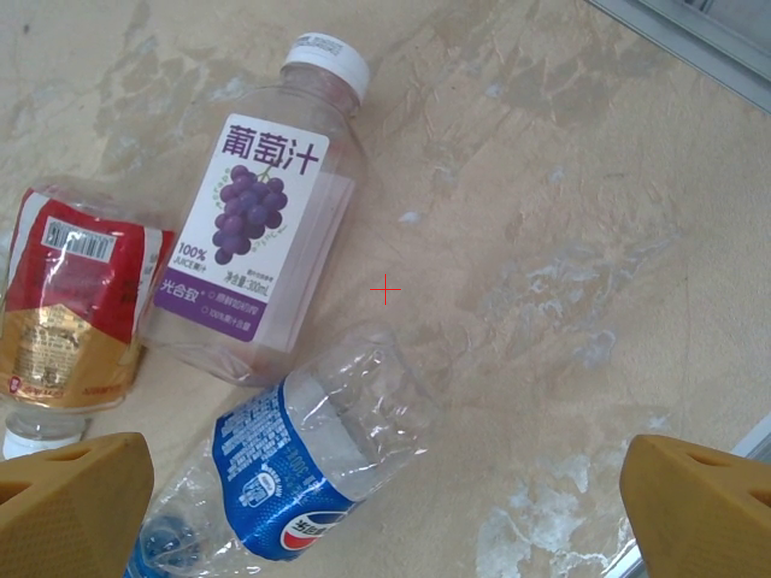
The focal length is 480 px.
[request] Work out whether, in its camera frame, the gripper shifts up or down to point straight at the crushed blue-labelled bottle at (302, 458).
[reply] Down.
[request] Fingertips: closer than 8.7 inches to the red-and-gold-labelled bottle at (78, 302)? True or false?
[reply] True.
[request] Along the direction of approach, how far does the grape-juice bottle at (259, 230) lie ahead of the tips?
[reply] Around 4.8 inches.
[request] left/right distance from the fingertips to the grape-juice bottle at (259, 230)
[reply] 2.1 inches left.
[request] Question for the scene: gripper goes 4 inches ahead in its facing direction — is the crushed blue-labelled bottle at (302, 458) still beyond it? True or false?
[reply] False.
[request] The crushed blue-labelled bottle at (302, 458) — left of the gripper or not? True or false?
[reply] True.
